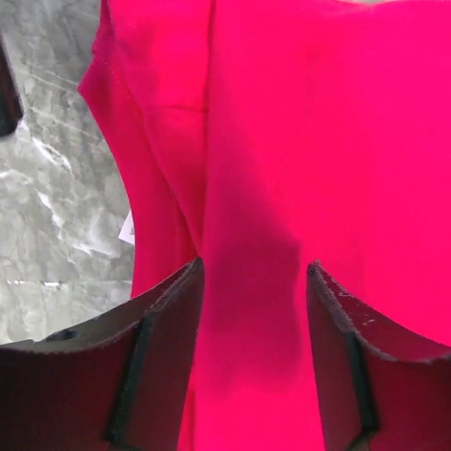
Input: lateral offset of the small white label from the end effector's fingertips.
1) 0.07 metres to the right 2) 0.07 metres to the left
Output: 2
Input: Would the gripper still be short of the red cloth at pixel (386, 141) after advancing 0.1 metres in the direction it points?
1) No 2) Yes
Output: 1
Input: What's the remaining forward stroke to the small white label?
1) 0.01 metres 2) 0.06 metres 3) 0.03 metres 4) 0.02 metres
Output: 3
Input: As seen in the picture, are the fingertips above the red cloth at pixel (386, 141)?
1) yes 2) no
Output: 2
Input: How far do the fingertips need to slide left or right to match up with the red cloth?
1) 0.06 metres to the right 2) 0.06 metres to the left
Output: 1
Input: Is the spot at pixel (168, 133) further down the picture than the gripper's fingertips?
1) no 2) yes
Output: 1
